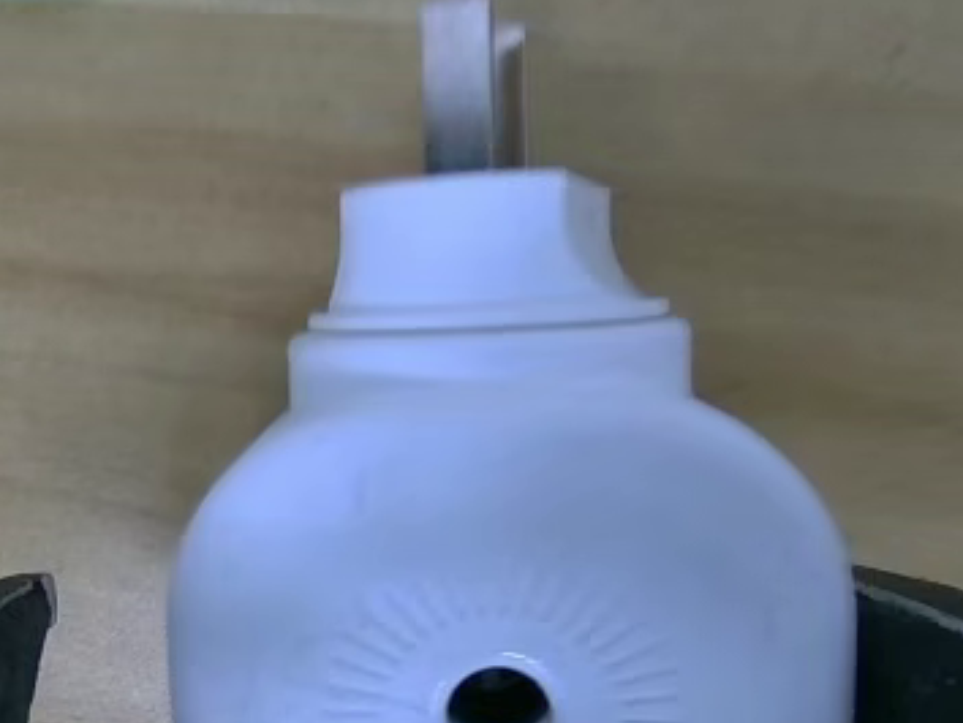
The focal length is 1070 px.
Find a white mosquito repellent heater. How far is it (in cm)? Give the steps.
Pixel: (512, 612)
Opposite edges: (199, 512), (825, 512)
Size in the image = 825 − 199 = 626 px
Physical size ≈ 4.8 cm
Distance from the camera = focal length × physical size ÷ size in the image = 1070 × 4.8 ÷ 626 = 8.2 cm
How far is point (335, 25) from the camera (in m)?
0.110
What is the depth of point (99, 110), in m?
0.114
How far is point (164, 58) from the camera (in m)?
0.112
